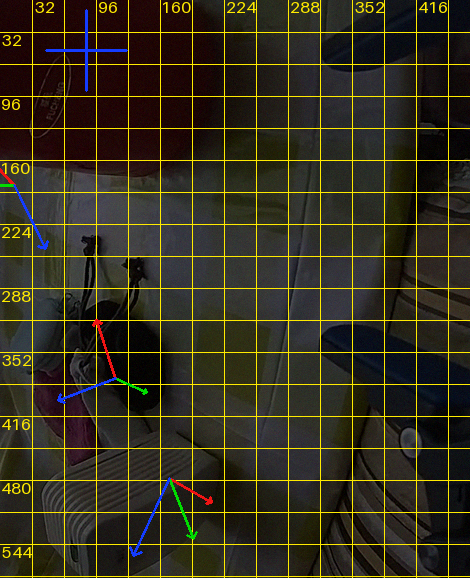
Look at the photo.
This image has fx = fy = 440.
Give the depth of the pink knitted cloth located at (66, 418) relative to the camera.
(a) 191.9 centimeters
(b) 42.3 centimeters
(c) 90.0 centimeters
b

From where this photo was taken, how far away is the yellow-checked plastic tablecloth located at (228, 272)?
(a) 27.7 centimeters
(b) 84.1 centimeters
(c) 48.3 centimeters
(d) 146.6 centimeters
a

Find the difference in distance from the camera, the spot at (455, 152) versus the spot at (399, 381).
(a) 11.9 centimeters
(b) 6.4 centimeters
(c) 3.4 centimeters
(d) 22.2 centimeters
a

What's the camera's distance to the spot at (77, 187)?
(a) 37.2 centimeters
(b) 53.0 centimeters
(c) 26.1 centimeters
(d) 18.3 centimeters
a

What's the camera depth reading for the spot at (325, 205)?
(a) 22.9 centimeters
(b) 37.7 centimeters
a

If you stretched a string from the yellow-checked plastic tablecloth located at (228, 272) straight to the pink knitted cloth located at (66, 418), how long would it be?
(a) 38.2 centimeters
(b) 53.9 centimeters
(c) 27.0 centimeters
c

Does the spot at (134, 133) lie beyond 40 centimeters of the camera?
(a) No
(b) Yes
a

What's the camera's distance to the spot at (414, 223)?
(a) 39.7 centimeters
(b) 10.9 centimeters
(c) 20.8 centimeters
c

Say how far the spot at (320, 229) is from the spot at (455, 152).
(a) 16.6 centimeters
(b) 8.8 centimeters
b

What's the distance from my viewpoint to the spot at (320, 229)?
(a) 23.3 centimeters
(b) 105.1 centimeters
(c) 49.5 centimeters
a

